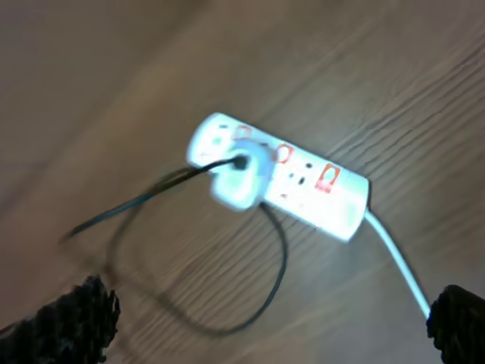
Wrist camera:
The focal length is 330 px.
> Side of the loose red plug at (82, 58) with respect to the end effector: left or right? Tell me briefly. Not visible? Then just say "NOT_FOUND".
NOT_FOUND
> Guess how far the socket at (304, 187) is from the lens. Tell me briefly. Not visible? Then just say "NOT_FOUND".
I'd say 33.9 cm.
